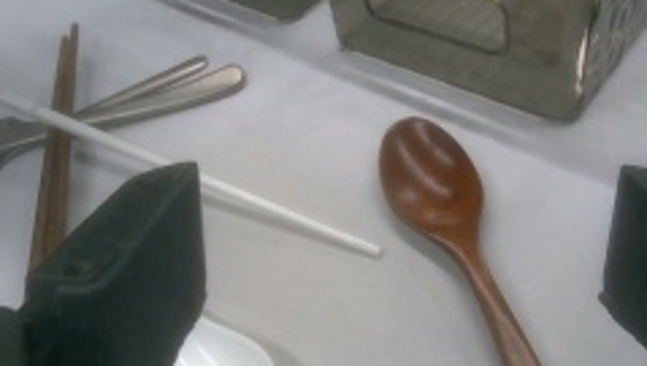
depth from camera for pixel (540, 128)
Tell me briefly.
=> Roughly 11.0 inches.
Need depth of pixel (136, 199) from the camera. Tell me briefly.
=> About 3.2 inches from the camera.
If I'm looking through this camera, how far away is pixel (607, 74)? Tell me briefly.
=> Estimated at 11.2 inches.
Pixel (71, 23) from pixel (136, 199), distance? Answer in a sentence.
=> The distance is about 16.2 inches.
